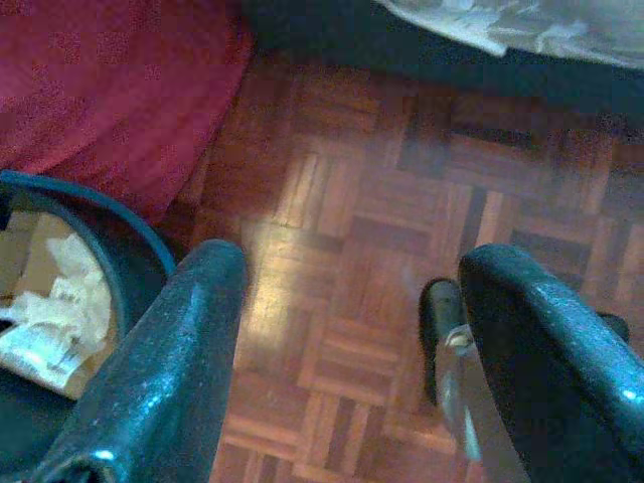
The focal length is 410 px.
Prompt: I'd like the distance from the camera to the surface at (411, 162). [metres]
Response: About 0.644 m.

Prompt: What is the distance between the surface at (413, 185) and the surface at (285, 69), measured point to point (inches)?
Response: Looks like 11.0 in.

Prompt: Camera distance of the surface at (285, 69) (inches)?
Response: I'd say 25.7 in.

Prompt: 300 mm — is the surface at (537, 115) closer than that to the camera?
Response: No.

